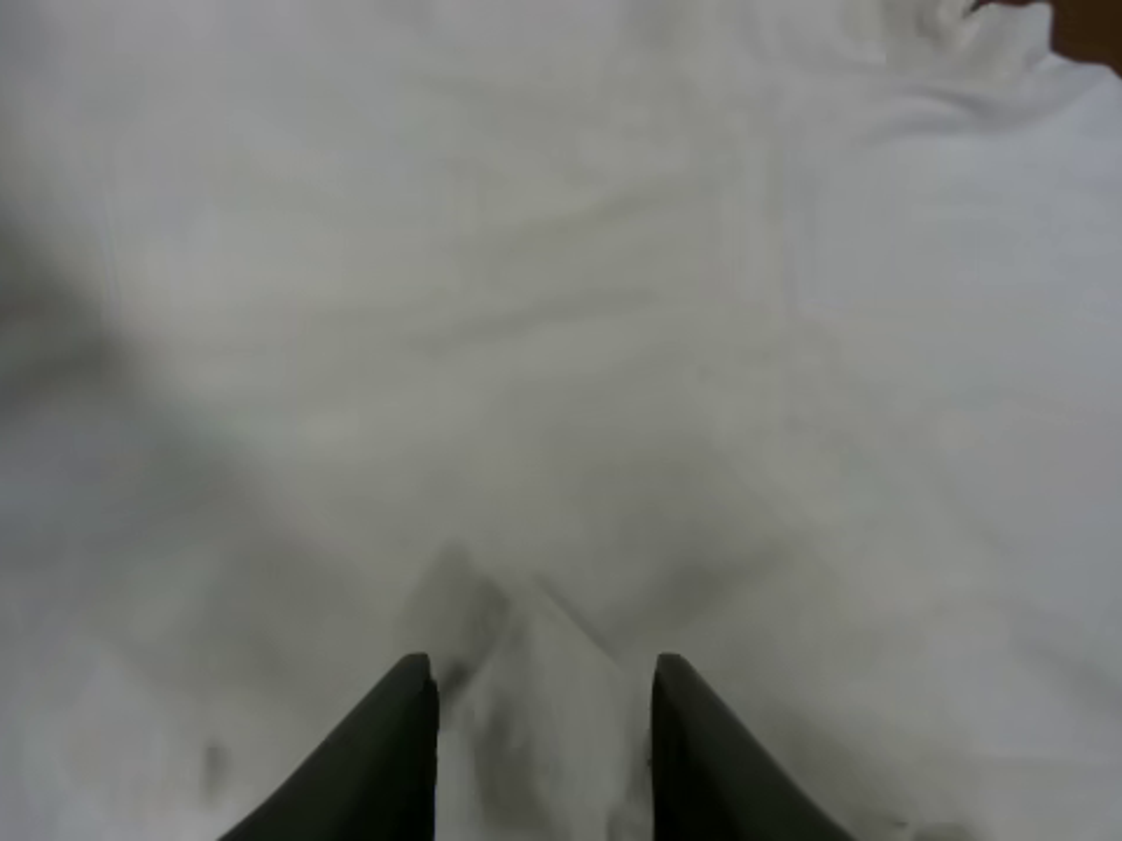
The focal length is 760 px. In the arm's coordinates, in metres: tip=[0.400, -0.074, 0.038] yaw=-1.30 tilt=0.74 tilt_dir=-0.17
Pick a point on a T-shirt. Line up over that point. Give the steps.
T-shirt: at (506, 281)
Where the gripper would land: (449, 652)
Offset right in the picture ≈ 0.009 m
Offset up in the picture ≈ 0.073 m
Picture right, in the arm's axes = (cos(yaw), sin(yaw)) = (cos(-1.30), sin(-1.30)) = (0.267, -0.964)
Picture up, in the arm's axes = (-sin(yaw), cos(yaw)) = (0.964, 0.267)
Move = offset right × picture right + offset up × picture up = 0.009 × (0.267, -0.964) + 0.073 × (0.964, 0.267) = (0.073, 0.011) m
New position = tip + move = (0.400, -0.074) + (0.073, 0.011) = (0.473, -0.063) m
Distance to move = √(0.073² + 0.011²) = 0.074 m
Already lined up (within 0.02 m)? 0.074 ≥ 0.02, so no
